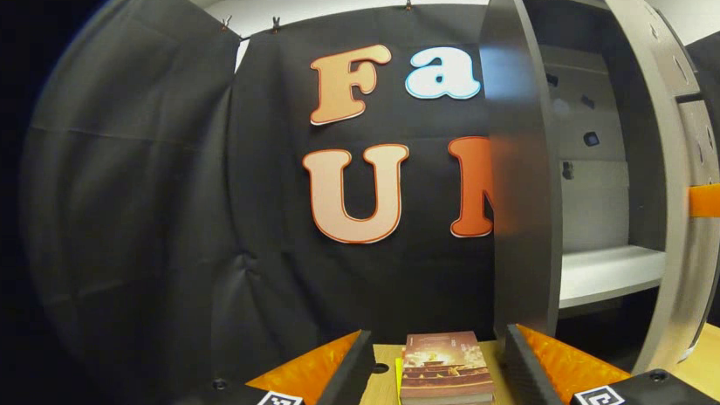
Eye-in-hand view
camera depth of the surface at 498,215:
539 mm.
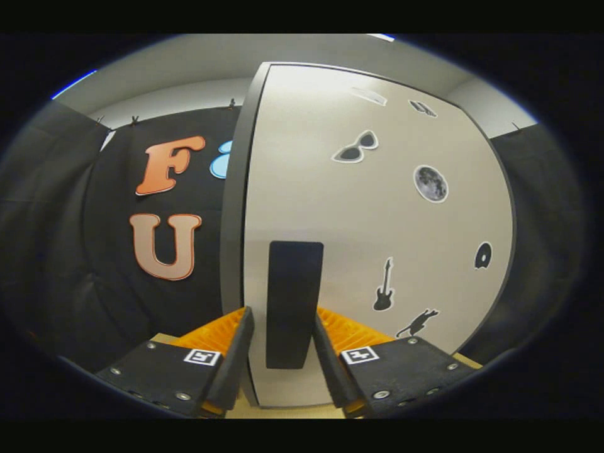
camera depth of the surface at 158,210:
576 mm.
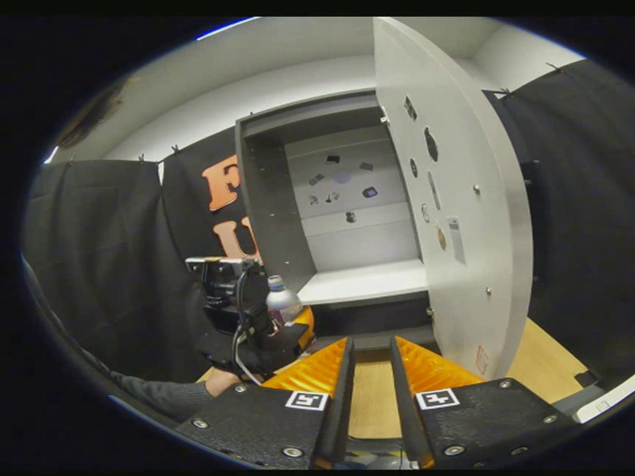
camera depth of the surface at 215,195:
1090 mm.
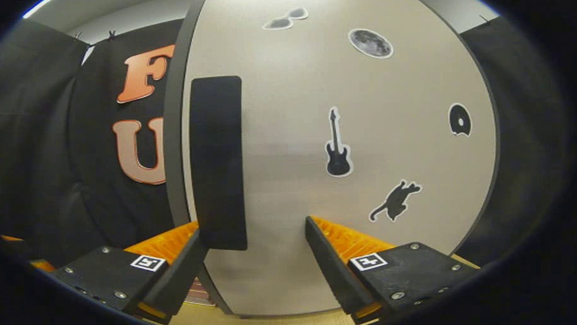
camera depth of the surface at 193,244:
101 mm.
